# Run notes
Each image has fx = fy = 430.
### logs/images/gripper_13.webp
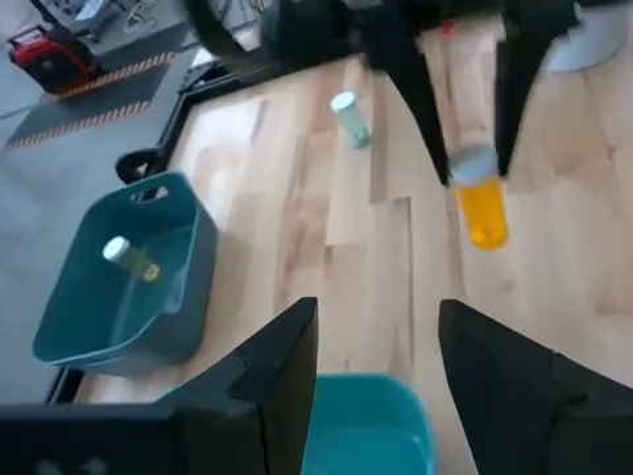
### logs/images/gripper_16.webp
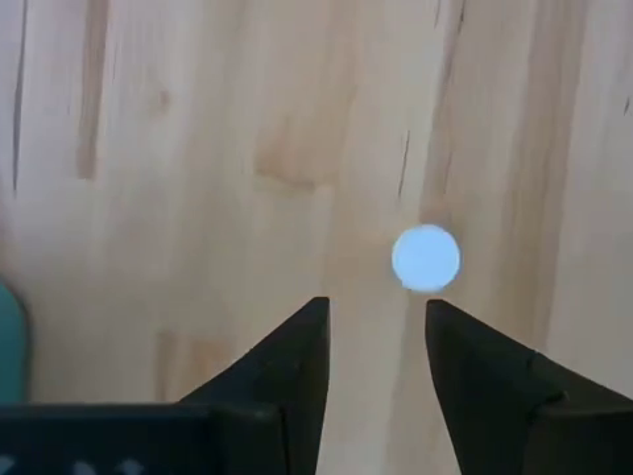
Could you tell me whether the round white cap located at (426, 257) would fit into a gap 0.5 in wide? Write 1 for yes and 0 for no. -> 0
